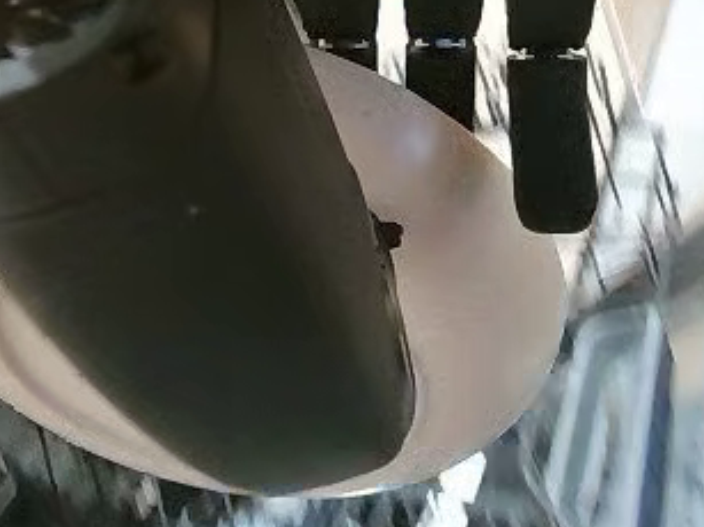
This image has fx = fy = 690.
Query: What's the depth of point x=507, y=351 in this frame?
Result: Close to 5.5 in.
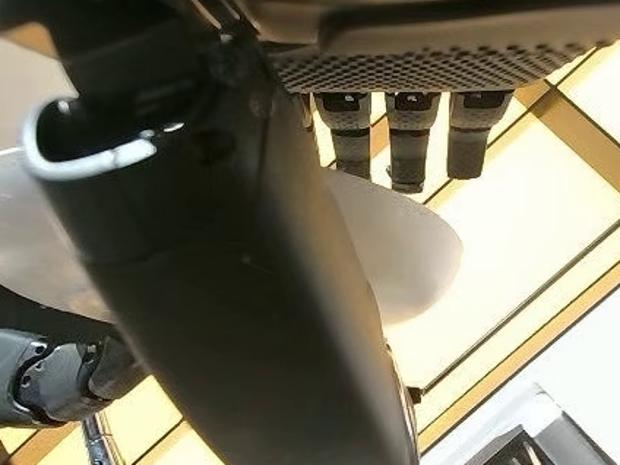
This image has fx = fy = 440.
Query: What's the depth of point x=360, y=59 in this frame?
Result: Close to 2.8 in.
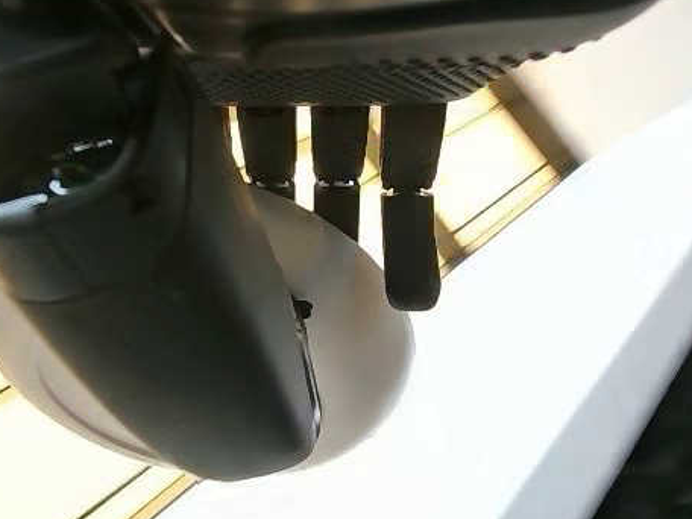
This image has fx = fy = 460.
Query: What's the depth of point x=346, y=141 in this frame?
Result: Close to 5.6 in.
